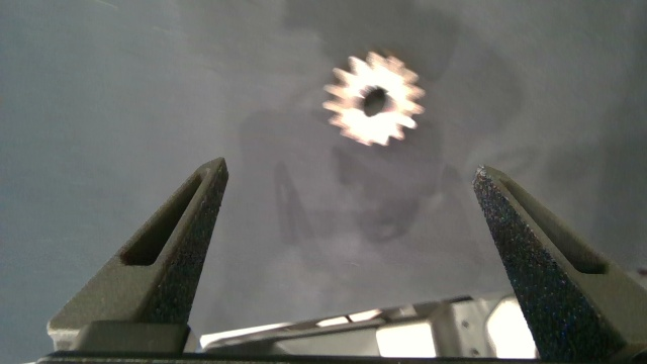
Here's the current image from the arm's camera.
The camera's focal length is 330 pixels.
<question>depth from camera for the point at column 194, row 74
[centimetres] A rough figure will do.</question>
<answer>17 centimetres</answer>
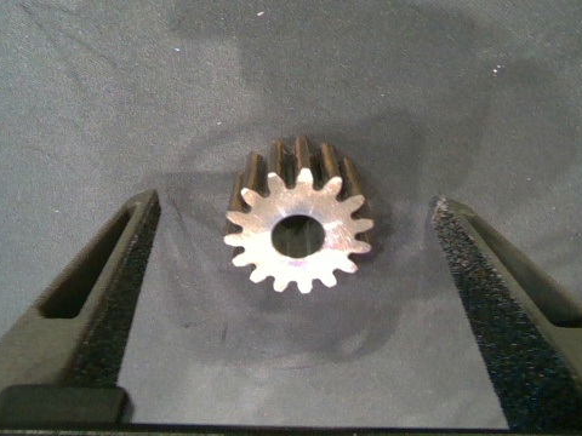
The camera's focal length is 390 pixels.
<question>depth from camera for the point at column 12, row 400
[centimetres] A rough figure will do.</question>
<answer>6 centimetres</answer>
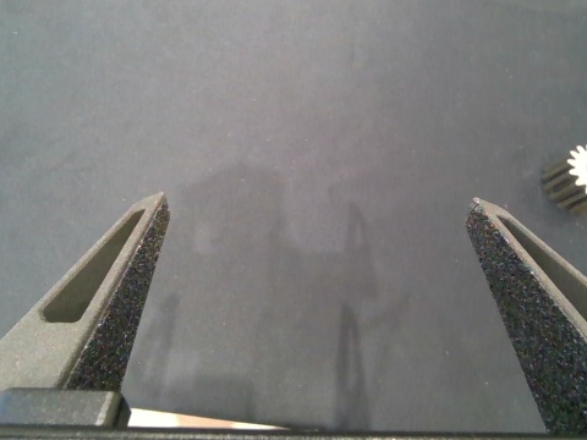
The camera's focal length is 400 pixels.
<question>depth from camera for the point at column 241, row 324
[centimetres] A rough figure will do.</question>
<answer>21 centimetres</answer>
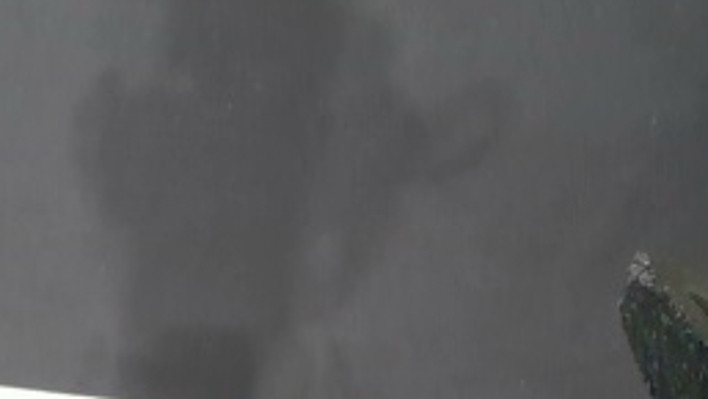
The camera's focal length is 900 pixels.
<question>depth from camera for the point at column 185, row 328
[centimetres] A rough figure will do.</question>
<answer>37 centimetres</answer>
